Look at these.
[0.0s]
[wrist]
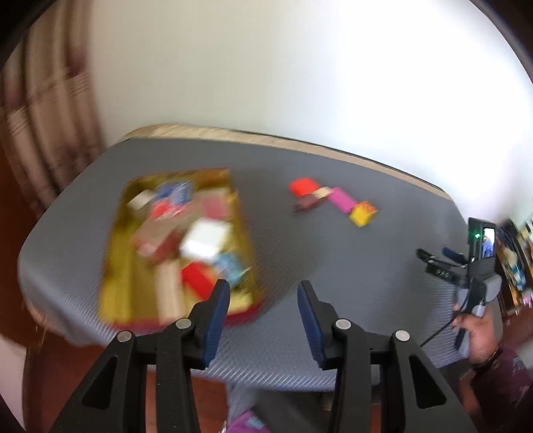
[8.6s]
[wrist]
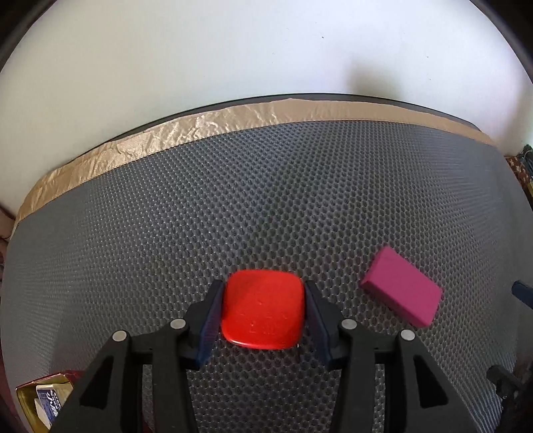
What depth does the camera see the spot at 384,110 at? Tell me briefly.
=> Depth: 172 millimeters.
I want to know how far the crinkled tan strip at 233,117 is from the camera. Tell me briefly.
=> Looks like 168 millimeters.
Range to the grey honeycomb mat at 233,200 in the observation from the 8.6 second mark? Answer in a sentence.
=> That's 126 millimeters.
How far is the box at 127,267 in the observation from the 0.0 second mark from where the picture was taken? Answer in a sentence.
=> I'd say 229 millimeters.
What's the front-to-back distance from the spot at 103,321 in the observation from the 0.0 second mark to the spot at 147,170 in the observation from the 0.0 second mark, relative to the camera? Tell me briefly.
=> By about 202 millimeters.
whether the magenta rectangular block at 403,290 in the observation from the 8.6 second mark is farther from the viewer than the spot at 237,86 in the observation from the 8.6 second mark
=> No.
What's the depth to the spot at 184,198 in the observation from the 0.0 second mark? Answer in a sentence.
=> It's about 287 millimeters away.
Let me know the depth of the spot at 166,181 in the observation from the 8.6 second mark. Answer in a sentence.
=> The spot at 166,181 in the observation from the 8.6 second mark sits about 139 millimeters away.
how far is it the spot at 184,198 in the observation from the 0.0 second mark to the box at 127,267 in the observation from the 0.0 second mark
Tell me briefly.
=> About 130 millimeters.
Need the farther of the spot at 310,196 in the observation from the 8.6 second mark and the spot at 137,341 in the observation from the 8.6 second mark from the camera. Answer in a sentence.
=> The spot at 310,196 in the observation from the 8.6 second mark is deeper.
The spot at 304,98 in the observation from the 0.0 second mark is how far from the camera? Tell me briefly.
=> Depth: 472 millimeters.
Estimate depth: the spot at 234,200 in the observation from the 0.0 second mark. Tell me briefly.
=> About 308 millimeters from the camera.
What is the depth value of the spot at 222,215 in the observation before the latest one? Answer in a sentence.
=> The spot at 222,215 in the observation before the latest one sits about 295 millimeters away.
